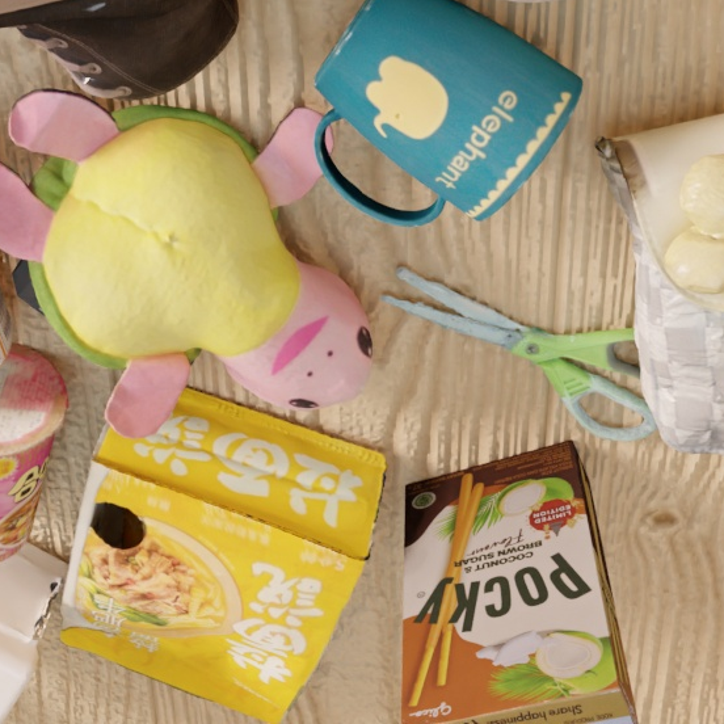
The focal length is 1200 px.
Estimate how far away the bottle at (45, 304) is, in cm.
67.1
